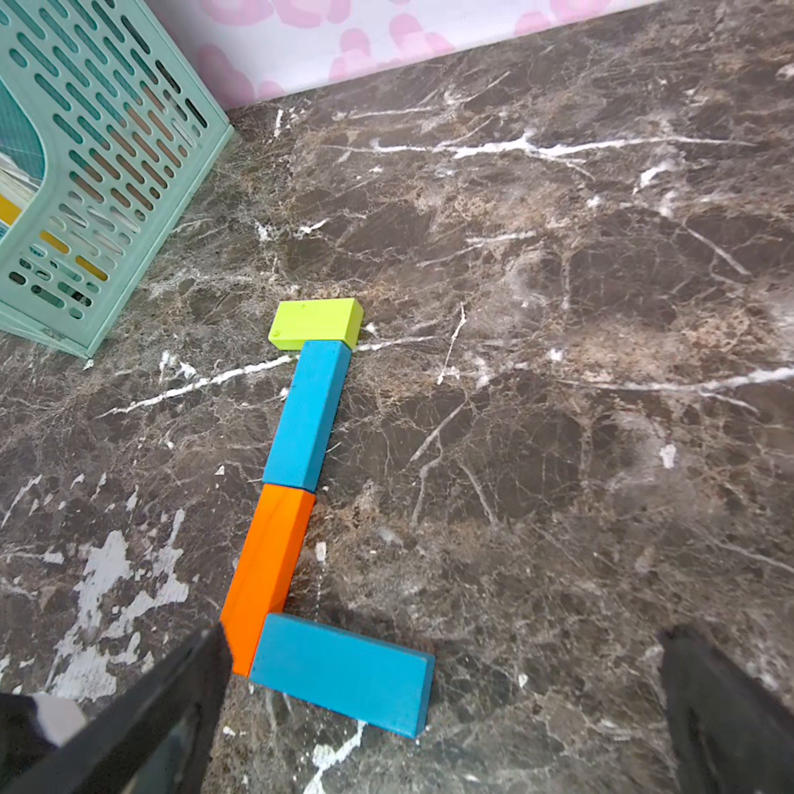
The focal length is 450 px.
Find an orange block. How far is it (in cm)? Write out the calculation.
Position in the image: (275, 536)
Opposite edges: (236, 570), (288, 588)
Apparent size = sqrt((288 - 236)^2 + (588 - 570)^2) = 55 px
True size ≈ 3.1 cm
Distance from the camera = focal length * true size / apparent size = 450 * 3.1 / 55 = 25.4 cm
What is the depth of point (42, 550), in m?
0.313
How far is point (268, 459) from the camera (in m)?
0.268
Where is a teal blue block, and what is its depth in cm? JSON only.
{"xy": [359, 676], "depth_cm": 20.6}
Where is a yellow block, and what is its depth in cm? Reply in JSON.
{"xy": [306, 321], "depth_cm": 30.2}
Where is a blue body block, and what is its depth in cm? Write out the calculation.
Position in the image: (293, 467)
Opposite edges: (288, 486), (326, 341)
Apparent size = sqrt((326 - 288)^2 + (486 - 341)^2) = 150 px
True size ≈ 8.9 cm
Distance from the camera = focal length * true size / apparent size = 450 * 8.9 / 150 = 26.7 cm
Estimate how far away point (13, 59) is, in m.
0.303
